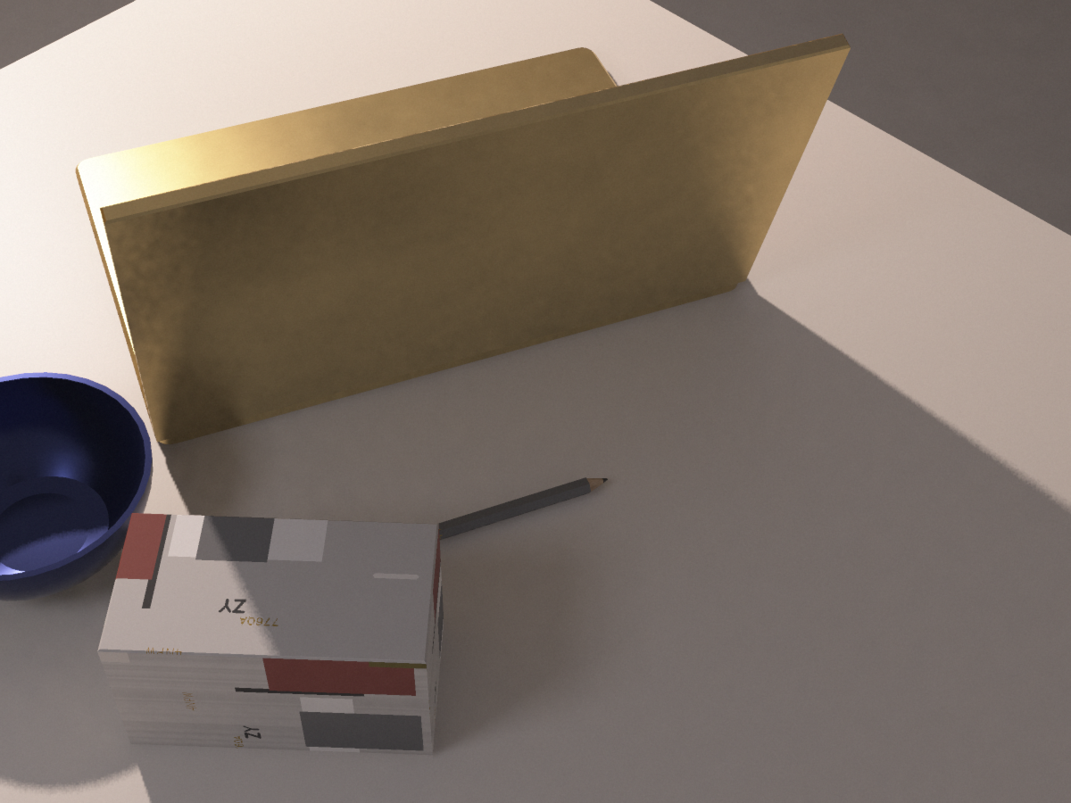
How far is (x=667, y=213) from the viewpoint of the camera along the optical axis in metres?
0.749

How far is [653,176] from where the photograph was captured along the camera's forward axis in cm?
71.3

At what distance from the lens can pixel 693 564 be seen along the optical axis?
738mm

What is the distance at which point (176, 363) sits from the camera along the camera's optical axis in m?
0.709

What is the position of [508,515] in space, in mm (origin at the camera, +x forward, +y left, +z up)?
(748, 13, -54)

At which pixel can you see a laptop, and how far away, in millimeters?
(439, 224), 684 millimeters

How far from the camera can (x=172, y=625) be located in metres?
0.624

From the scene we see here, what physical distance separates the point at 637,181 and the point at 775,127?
0.218 ft

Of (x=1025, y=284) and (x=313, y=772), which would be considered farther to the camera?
(x=1025, y=284)

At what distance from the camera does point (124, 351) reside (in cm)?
82.0

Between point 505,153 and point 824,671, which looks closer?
point 505,153

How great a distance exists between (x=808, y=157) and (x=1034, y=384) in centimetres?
20.1

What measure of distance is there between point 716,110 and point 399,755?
0.306 m

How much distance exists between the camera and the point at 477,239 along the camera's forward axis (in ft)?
2.320

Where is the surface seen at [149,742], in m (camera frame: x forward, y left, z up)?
(0.670, 0.163, -0.144)

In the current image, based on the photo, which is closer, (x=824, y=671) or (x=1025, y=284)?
(x=824, y=671)

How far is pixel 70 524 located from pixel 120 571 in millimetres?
114

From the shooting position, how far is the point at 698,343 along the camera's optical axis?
0.829 metres
